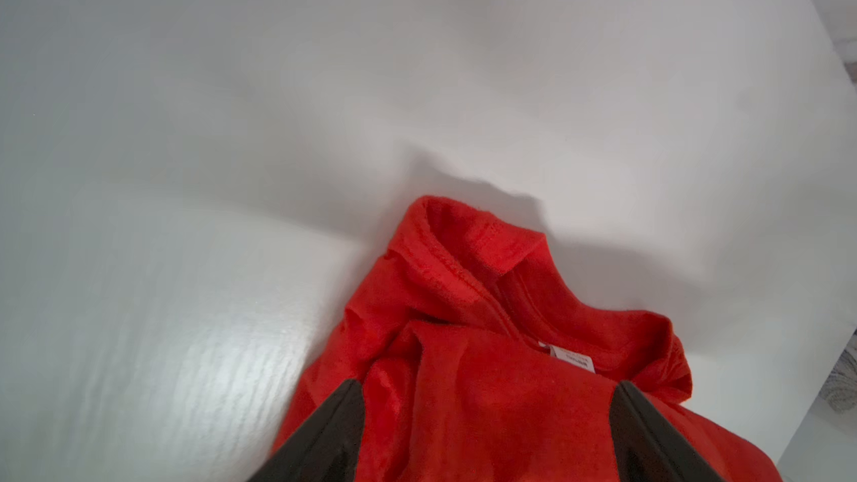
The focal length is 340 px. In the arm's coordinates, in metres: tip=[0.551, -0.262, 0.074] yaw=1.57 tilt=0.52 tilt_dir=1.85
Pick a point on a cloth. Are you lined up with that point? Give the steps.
Cloth: at (492, 428)
Going straight down, the gripper lands at: (429, 325)
Offset right in the image ≈ 0.011 m
Offset up in the image ≈ -0.025 m
Image right, in the arm's axes = (cos(yaw), sin(yaw)) = (cos(1.57), sin(1.57)) = (0.001, 1.000)
Image up, in the arm's axes = (-sin(yaw), cos(yaw)) = (-1.000, 0.001)
Move = offset right × image right + offset up × image up = 0.011 × (0.001, 1.000) + (-0.025) × (-1.000, 0.001) = (0.025, 0.011) m
Goal = tip + move = (0.551, -0.262) + (0.025, 0.011) = (0.576, -0.251) m
Distance to move = √(0.025² + 0.011²) = 0.027 m
Lined up (within 0.02 m)? 0.027 ≥ 0.02, so no
